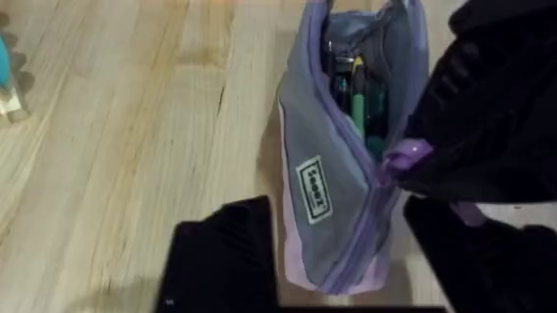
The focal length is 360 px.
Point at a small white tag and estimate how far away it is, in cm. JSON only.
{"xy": [312, 181], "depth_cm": 21.4}
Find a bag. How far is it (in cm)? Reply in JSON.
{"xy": [339, 202], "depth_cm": 21.4}
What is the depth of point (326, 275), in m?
0.22
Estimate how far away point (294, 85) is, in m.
0.22
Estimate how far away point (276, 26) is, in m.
0.35
